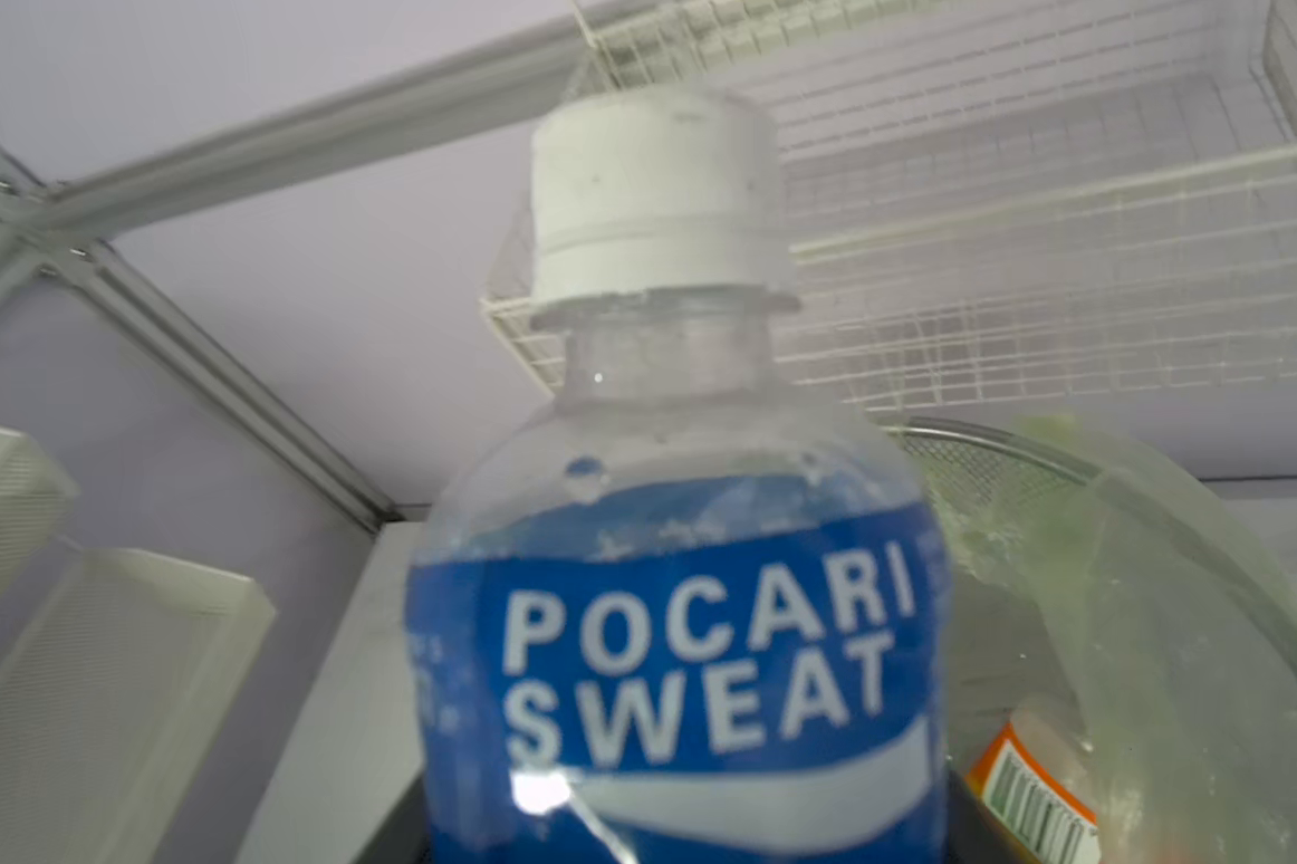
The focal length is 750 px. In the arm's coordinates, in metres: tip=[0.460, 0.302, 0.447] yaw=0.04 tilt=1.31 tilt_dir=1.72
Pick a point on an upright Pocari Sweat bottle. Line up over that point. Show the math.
Upright Pocari Sweat bottle: at (685, 675)
Going straight down, the gripper lands at: (669, 768)
Offset right in the picture: about 0.019 m
Offset up in the picture: about -0.009 m (measured parallel to the ground, though from here the point appears above the landing spot)
Picture right, in the arm's axes = (cos(yaw), sin(yaw)) = (cos(0.04), sin(0.04)) = (0.999, 0.040)
Picture up, in the arm's axes = (-sin(yaw), cos(yaw)) = (-0.040, 0.999)
Move = offset right * picture right + offset up * picture up = 0.019 * (0.999, 0.040) + (-0.009) * (-0.040, 0.999) = (0.019, -0.008) m
Goal = tip + move = (0.460, 0.302) + (0.019, -0.008) = (0.479, 0.294) m
Length of the move = sqrt(0.019^2 + (-0.008)^2) = 0.021 m
Lined up before the move (within 0.02 m)? 0.021 >= 0.02, so no
